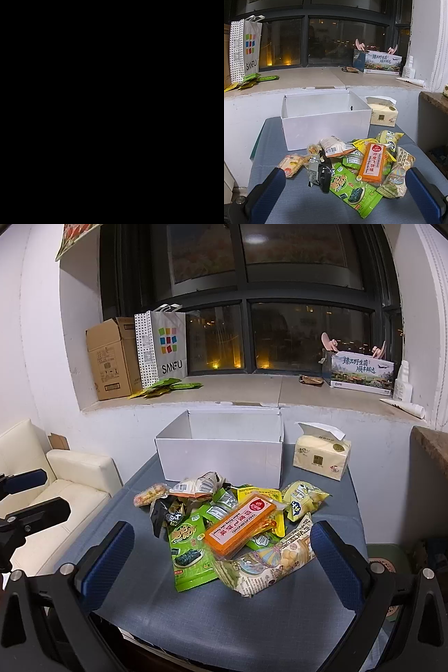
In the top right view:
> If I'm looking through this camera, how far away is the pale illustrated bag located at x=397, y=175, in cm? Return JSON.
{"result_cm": 34.2}
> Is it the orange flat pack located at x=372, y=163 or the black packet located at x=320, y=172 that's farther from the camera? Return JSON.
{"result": "orange flat pack"}
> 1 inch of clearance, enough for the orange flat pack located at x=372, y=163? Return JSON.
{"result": false}
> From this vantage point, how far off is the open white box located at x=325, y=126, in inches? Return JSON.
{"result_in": 17.3}
